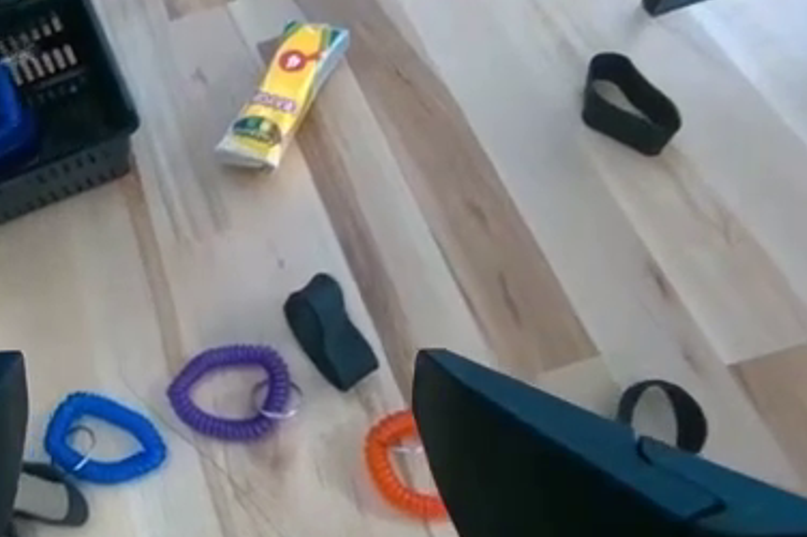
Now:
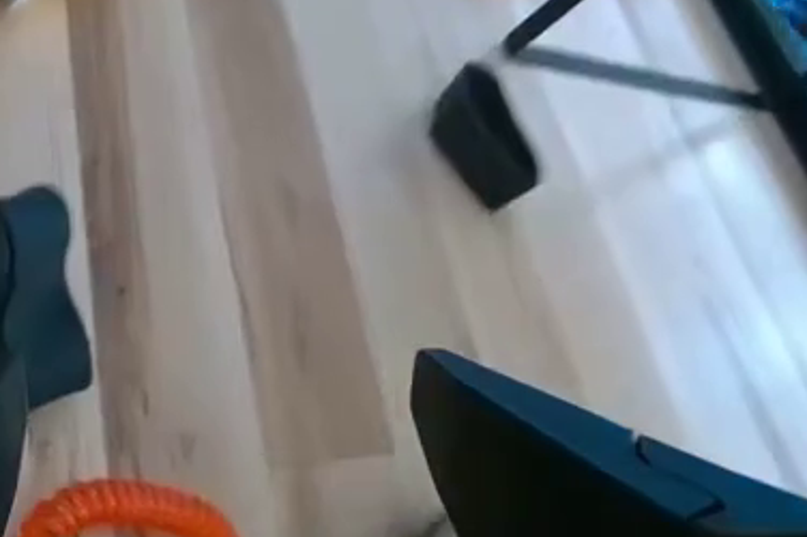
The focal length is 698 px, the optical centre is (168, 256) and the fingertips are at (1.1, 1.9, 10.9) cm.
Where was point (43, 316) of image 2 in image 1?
[343, 341]
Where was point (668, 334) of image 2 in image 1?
out of view
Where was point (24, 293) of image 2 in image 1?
[329, 332]
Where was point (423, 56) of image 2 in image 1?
[565, 54]
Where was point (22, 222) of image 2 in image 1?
[315, 298]
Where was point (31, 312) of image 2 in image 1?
[335, 341]
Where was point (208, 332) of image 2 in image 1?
[444, 315]
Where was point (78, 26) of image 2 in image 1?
[311, 159]
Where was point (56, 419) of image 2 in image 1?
[369, 386]
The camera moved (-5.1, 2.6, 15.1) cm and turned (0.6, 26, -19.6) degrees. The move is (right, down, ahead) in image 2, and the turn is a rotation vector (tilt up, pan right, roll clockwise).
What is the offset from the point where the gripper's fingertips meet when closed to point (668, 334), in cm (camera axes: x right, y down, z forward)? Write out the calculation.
Match in image 1: out of view, so can't triangulate
Depth ≈ 27.3 cm
Right of the camera ≈ 19.8 cm
Down from the camera ≈ 3.1 cm
Offset = (right, down, depth) - fingertips = (19.8, 3.1, 27.3) - (1.1, 1.9, 10.9) = (18.7, 1.2, 16.4) cm
Would the fingertips close on that exact spot? no
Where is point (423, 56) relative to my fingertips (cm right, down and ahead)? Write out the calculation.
Match in image 1: (565, 54)
Lens distortion: small
Corrected for the turn = (565, 54) rotated by (-0.6, -26, 19.6) degrees = (252, 165)
Shift in x = 252 - 423 = -171 px
Pixels from centre = 252 - 168 = 84 px
Depth = (focal length × move right - pixels from centre × move ahead) / shift = (698 × (-5.1) - 84 × 15.1) / (-171) = (-3559.8 - 1268.4) / (-171) = -4828.2 / (-171) = 28.2 cm
Right of the camera = (x - centre x) × depth / focal length = (423 - 168) × 28.2 / 698 = 10.3 cm
Down from the camera = (y - centre y) × depth / focal length = (56 - 256) × 28.2 / 698 = -8.1 cm
Offset = (right, down, depth) - fingertips = (10.3, -8.1, 28.2) - (1.1, 1.9, 10.9) = (9.2, -10.0, 17.3) cm
Would the fingertips close on that exact spot? no
